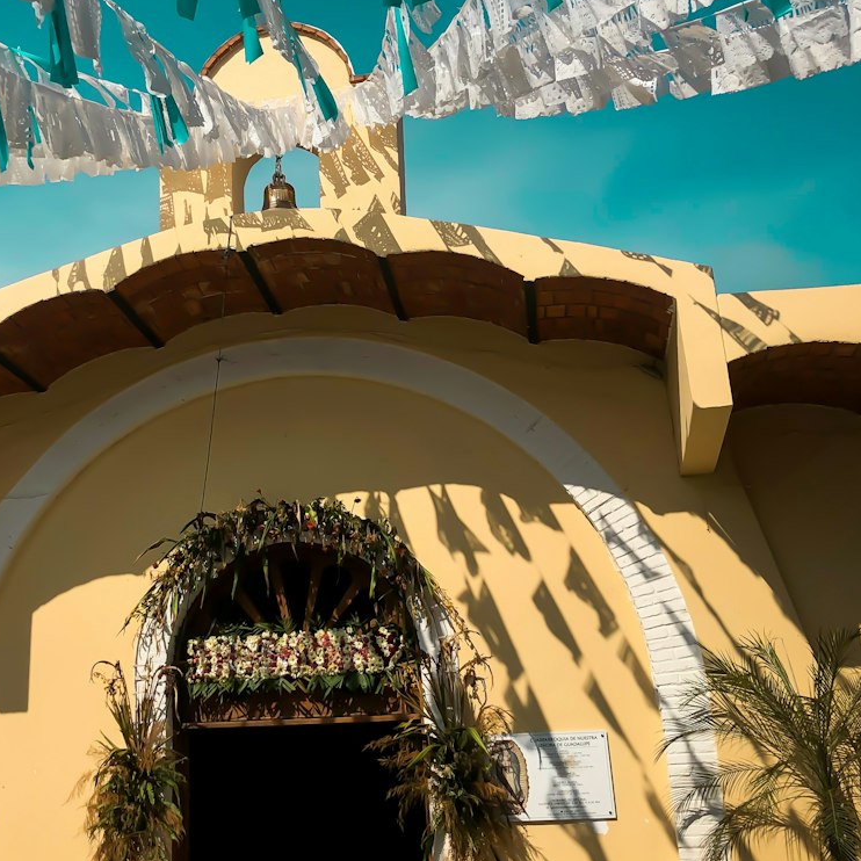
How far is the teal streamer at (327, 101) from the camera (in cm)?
541.0
